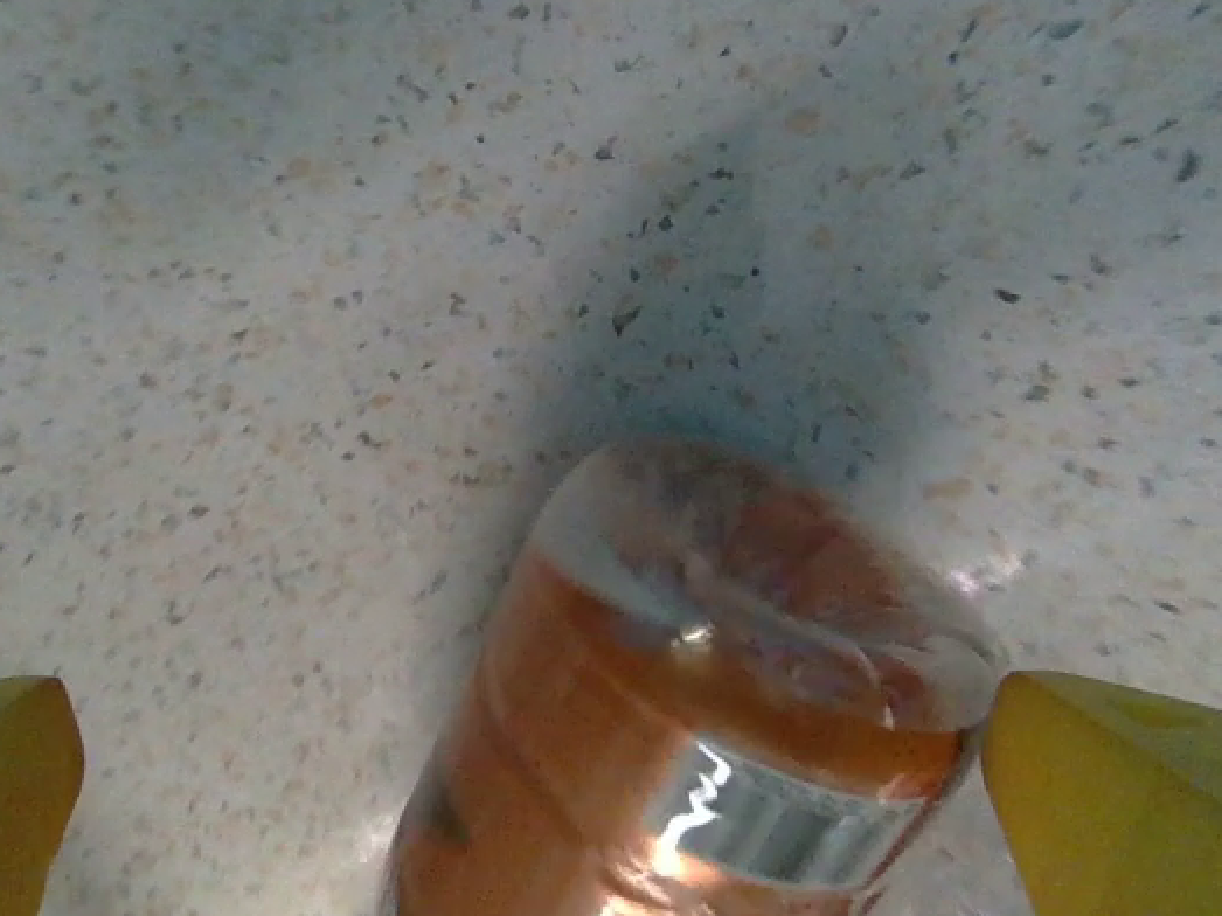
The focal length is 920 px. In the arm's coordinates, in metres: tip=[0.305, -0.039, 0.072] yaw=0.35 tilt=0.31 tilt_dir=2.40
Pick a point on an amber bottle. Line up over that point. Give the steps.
Amber bottle: pixel (699, 751)
Spot straight below the gripper: (539, 683)
Offset right in the image ≈ 0.017 m
Offset up in the image ≈ -0.001 m
Image right, in the arm's axes = (cos(yaw), sin(yaw)) = (cos(0.35), sin(0.35)) = (0.939, 0.343)
Image up, in the arm's axes = (-sin(yaw), cos(yaw)) = (-0.343, 0.939)
Move = offset right × image right + offset up × image up = 0.017 × (0.939, 0.343) + (-0.001) × (-0.343, 0.939) = (0.016, 0.005) m
Goal = tip + move = (0.305, -0.039) + (0.016, 0.005) = (0.321, -0.034) m
Length of the move = √(0.016² + 0.005²) = 0.017 m
Already lined up (within 0.02 m)? 0.017 < 0.02, so yes
